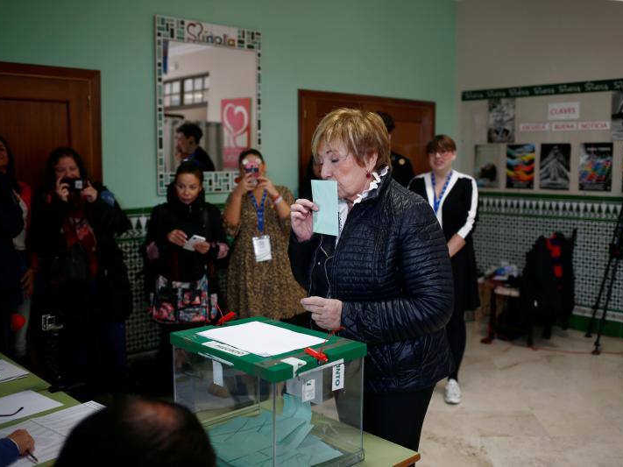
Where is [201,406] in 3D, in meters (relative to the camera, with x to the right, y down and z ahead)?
(-0.30, 0.48, 1.78)

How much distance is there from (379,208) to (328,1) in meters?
4.04

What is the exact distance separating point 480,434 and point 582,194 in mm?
3055

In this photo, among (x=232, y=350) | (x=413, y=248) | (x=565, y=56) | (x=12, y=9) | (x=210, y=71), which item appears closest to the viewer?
(x=232, y=350)

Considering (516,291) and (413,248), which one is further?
(516,291)

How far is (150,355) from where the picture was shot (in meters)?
4.61

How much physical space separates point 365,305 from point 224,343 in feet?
1.47

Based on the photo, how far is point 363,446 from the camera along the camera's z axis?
1.78 m

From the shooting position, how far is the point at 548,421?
3993mm

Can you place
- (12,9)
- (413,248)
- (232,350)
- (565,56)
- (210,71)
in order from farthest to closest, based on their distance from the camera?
(565,56) > (210,71) > (12,9) > (413,248) > (232,350)

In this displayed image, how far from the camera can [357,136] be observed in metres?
1.96

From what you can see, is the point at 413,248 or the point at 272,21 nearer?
the point at 413,248

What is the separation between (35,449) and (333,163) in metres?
1.16

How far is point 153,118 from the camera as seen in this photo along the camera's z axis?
4509 millimetres

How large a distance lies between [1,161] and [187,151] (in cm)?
137

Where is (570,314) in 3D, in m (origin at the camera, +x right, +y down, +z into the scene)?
(2.38, 0.75, 5.84)

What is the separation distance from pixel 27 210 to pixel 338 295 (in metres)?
2.44

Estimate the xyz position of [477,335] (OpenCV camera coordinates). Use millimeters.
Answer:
(1546, 944, 5929)

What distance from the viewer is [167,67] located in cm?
451

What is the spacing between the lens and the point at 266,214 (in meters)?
4.44

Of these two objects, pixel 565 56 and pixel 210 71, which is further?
pixel 565 56

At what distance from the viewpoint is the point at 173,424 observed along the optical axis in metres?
0.93

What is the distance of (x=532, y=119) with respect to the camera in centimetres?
626
